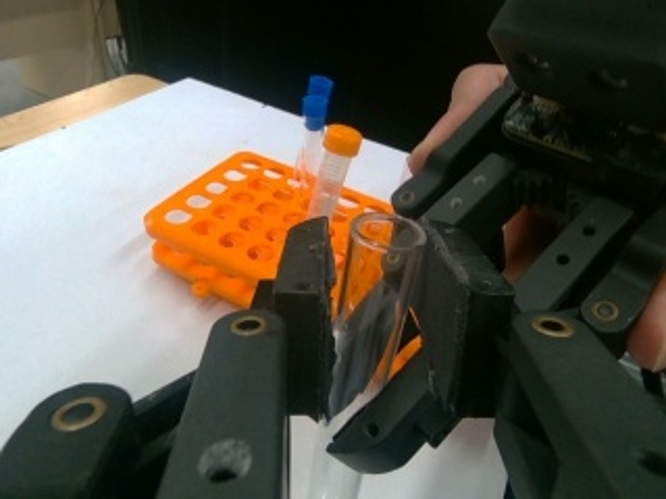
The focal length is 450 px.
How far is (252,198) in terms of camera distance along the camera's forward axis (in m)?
0.337

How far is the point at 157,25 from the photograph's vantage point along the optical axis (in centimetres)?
131.5

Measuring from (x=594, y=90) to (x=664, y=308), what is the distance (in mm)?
54

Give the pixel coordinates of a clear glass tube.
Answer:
(383, 273)

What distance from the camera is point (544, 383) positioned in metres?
0.059

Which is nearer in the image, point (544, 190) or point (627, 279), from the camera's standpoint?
point (627, 279)

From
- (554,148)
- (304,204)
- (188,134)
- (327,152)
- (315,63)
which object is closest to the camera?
(554,148)

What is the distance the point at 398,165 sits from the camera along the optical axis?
1.599 ft

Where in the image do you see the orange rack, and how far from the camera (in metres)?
[219,223], 0.308 metres

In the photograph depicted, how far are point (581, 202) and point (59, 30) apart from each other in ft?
6.234

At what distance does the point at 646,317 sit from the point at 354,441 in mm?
75

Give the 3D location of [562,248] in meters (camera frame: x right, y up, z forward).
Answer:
(0.057, 0.000, 0.113)

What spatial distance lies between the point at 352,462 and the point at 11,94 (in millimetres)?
2370

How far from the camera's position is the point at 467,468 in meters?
0.251

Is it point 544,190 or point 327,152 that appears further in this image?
point 327,152

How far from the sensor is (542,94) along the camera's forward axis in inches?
4.87

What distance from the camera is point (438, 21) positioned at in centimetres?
97.0

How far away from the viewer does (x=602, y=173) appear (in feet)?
0.389

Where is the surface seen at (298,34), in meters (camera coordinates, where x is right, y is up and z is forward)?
(-0.091, 0.563, 1.176)
